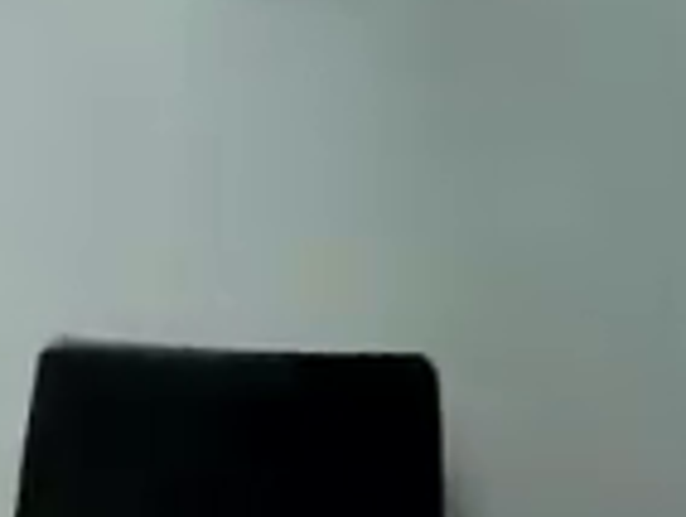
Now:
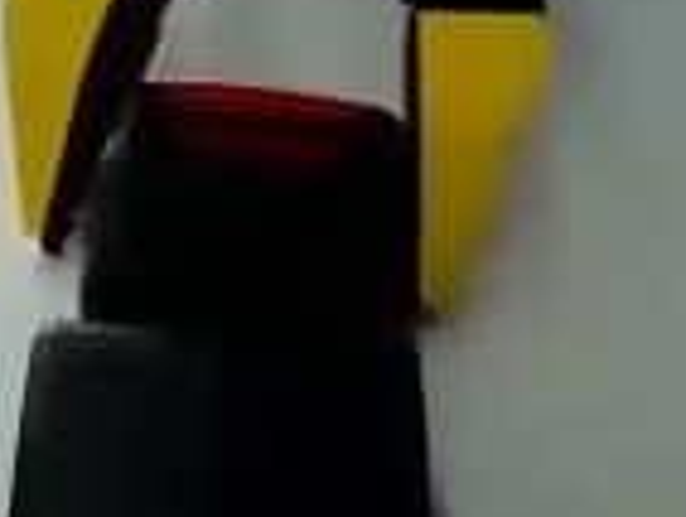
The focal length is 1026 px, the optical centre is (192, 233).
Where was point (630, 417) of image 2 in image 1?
out of view
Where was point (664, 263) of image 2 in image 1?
out of view
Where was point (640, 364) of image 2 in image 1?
out of view
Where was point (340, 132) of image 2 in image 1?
moved
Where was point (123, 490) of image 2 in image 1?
out of view
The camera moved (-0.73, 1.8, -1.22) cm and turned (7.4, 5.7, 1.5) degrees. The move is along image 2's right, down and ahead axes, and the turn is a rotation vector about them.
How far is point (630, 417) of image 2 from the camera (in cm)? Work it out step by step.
Match in image 1: out of view, so can't triangulate
Estimated depth ≈ 15.8 cm
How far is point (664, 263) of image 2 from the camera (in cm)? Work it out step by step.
Match in image 1: out of view, so can't triangulate
Estimated depth ≈ 18.0 cm
